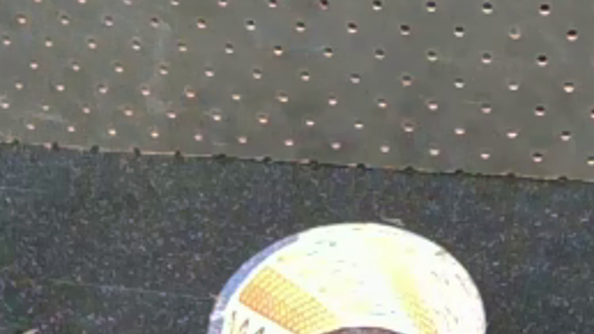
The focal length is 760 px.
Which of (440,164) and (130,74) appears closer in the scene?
(440,164)

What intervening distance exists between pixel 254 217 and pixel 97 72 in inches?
4.82

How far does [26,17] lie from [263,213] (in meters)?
0.167

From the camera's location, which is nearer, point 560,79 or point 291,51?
point 560,79

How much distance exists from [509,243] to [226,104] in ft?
0.539

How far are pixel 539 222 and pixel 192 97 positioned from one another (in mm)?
191

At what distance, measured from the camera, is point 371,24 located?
35.5 centimetres

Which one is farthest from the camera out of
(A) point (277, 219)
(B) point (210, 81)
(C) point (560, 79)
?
(B) point (210, 81)

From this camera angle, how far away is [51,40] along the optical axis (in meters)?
0.419

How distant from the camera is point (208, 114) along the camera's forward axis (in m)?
0.412

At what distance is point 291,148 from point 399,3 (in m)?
0.104

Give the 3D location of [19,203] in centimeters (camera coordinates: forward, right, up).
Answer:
(41.4, -14.1, -1.8)

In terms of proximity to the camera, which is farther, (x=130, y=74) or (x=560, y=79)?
(x=130, y=74)

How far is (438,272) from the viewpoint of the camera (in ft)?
0.869

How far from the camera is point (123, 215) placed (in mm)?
392

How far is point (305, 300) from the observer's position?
29.8 centimetres

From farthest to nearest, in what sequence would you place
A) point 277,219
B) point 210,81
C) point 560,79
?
point 210,81 > point 277,219 > point 560,79

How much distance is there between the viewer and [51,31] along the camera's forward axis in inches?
16.35

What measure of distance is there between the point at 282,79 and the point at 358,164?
60 mm

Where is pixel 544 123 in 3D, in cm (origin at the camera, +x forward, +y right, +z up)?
(35.2, 12.0, 2.1)

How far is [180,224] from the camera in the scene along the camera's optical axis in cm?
38.1

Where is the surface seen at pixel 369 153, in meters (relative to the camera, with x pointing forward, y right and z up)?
(0.393, 0.039, 0.008)

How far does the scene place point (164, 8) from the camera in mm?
386
